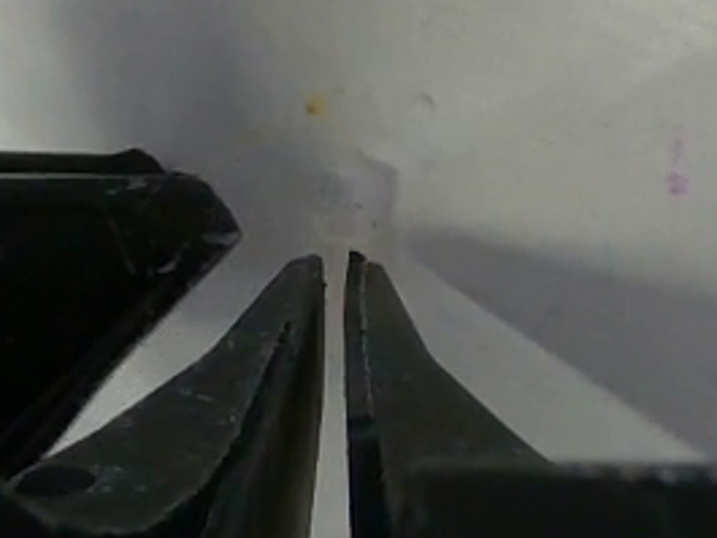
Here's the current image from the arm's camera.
The estimated depth of the point at (77, 328) from the camera is 0.158 meters.
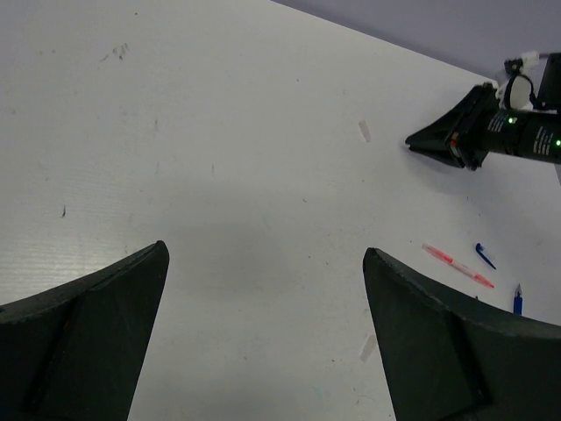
The estimated depth of the point at (57, 324) from the camera is 0.076 meters.
